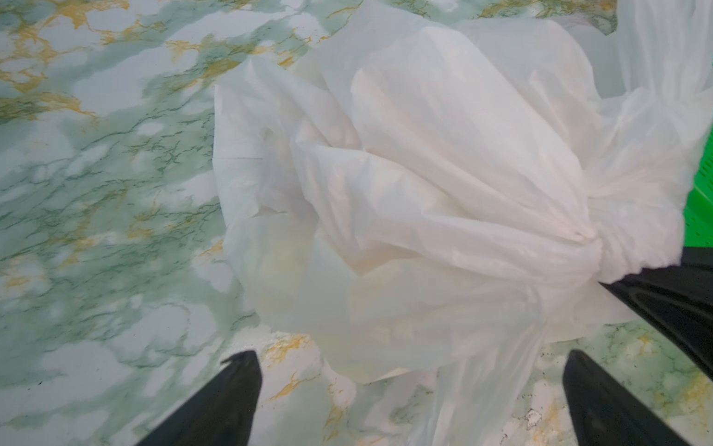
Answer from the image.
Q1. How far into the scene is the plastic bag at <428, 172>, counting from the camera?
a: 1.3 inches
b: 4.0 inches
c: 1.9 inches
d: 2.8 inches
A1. b

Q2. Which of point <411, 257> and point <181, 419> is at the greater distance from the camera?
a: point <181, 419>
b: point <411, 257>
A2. b

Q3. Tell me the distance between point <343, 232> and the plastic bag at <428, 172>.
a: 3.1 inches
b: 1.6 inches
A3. b

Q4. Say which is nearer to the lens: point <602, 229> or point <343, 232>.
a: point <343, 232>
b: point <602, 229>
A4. b

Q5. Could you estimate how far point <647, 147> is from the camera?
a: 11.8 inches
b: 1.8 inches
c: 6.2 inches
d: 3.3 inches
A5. d

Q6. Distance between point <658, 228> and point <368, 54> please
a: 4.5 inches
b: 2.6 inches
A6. a

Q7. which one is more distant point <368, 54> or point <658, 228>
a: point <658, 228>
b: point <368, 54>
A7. b

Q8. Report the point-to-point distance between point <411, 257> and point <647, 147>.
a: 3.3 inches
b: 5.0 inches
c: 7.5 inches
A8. a

